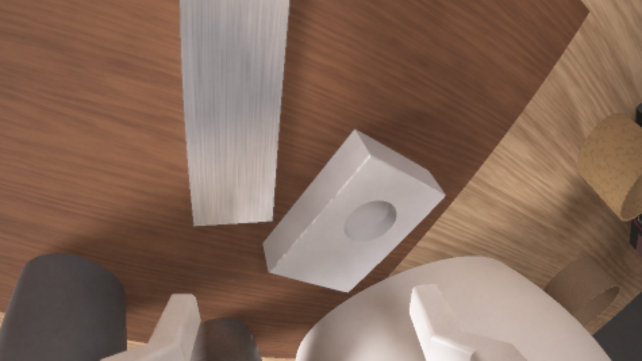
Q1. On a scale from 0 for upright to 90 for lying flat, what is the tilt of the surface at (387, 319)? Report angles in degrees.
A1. 18

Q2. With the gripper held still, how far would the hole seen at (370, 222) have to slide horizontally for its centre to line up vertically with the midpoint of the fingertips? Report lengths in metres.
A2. 0.036

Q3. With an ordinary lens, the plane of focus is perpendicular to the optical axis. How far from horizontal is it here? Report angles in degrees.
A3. 41

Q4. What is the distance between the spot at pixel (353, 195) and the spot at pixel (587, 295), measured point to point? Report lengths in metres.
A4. 0.224

